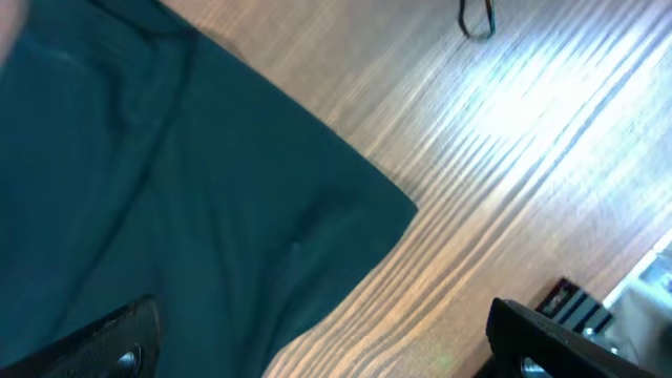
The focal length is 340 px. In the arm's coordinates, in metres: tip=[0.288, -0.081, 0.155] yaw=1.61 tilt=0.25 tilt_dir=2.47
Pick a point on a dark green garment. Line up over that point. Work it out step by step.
Dark green garment: pixel (187, 195)
Where the gripper would land: (297, 182)
Offset right in the image ~ -0.079 m
Offset up in the image ~ -0.008 m
Image right, in the arm's axes = (cos(yaw), sin(yaw)) = (cos(1.61), sin(1.61)) = (-0.039, 0.999)
Image up, in the arm's axes = (-sin(yaw), cos(yaw)) = (-0.999, -0.039)
Move = offset right * image right + offset up * image up = -0.079 * (-0.039, 0.999) + (-0.008) * (-0.999, -0.039) = (0.011, -0.079) m
Goal = tip + move = (0.288, -0.081) + (0.011, -0.079) = (0.299, -0.160) m
Length of the move = sqrt(0.011**2 + (-0.079)**2) = 0.080 m
Already lined up (within 0.02 m)? 0.080 >= 0.02, so no
